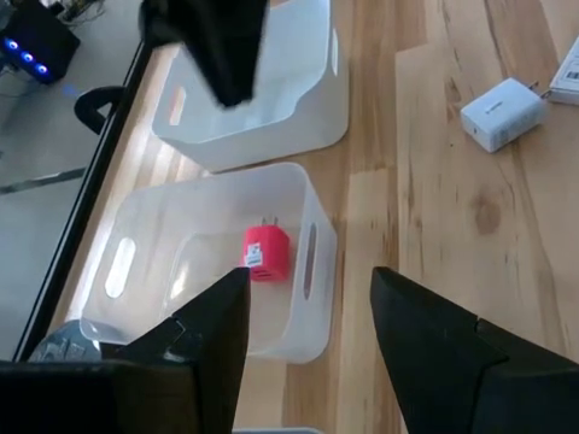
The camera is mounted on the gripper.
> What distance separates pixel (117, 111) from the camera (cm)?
Around 60.1 cm.
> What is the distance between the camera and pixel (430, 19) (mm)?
Around 418 mm.
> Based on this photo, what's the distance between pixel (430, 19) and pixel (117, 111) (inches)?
Around 18.0 in.
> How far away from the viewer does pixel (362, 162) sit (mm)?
Around 368 mm.
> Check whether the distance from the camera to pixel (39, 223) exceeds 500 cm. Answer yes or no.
No.
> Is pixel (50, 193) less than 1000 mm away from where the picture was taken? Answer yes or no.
No.
